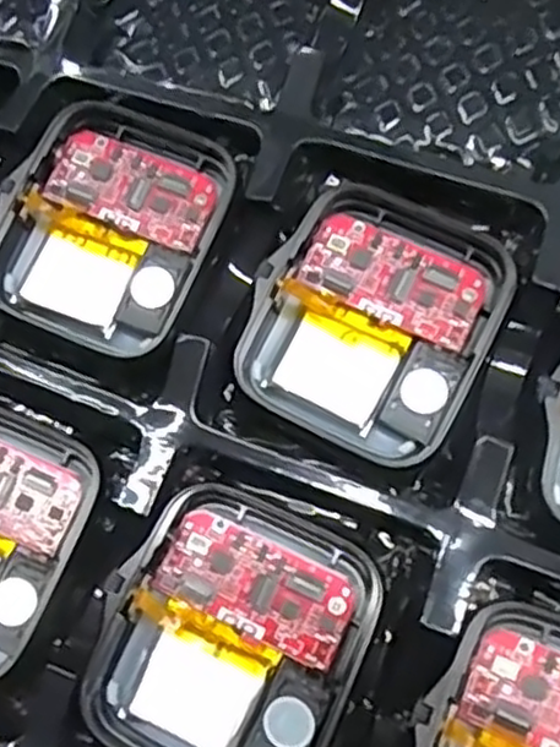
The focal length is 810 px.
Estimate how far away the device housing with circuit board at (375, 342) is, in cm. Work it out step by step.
Endpoints: (427, 208), (318, 436)
True span ~ 4.3 cm
Span in pixels = sqrt((427 - 318)**2 + (436 - 208)**2) = 253 px
Distance from the camera = focal length * true span / span in pixels = 810 * 4.3 / 253 = 13.8 cm
